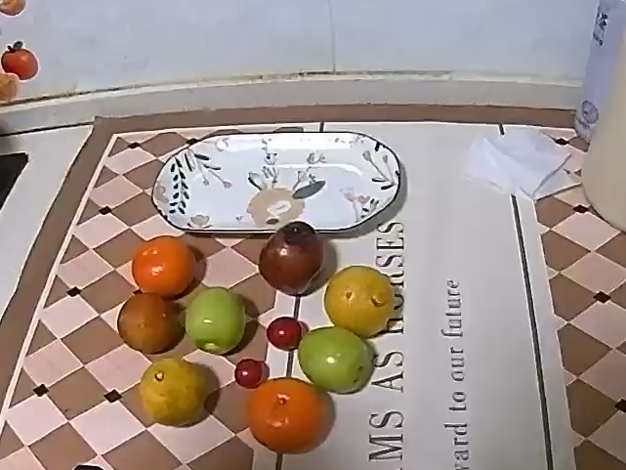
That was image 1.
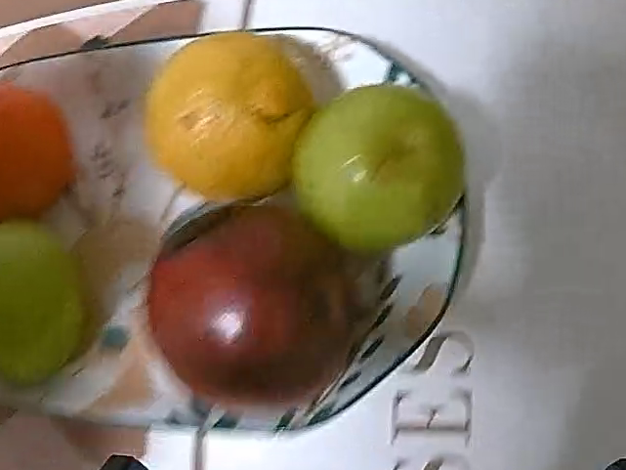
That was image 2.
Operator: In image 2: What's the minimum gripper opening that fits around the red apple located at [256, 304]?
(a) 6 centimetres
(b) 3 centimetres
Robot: a
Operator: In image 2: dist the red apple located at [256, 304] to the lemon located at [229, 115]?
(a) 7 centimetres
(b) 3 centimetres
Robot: a
